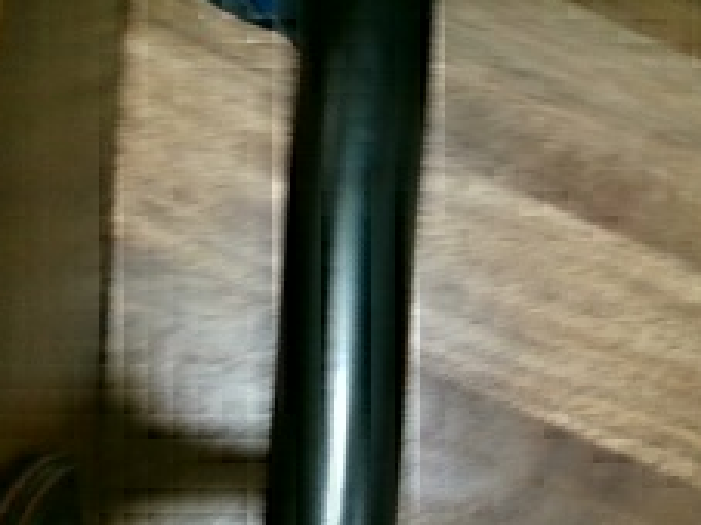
Q: From the camera, how far is the spot at <591, 165>, in inches? Reply in plain English.
A: The depth at the spot at <591, 165> is 8.3 inches.
Q: Straight-line distance, the spot at <267, 335> to the spot at <226, 341>, in inches? Reply in plain English.
A: Straight-line distance, the spot at <267, 335> to the spot at <226, 341>: 0.4 inches.
Q: Quick check: how far is the spot at <208, 523> from the spot at <202, 480>, in inches? Reply in plain English.
A: A straight line from the spot at <208, 523> to the spot at <202, 480> would be 0.4 inches long.
Q: Need depth of the spot at <690, 211> from the camera. Measure in inches. Reply in plain English.
A: In camera coordinates, the spot at <690, 211> has a depth of 8.4 inches.
